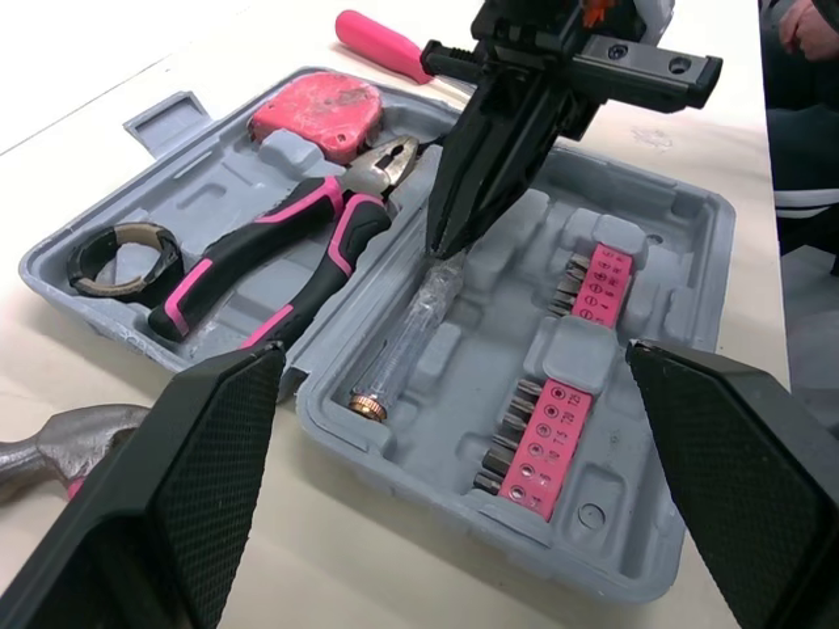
depth to the pink bit rack: 16 cm
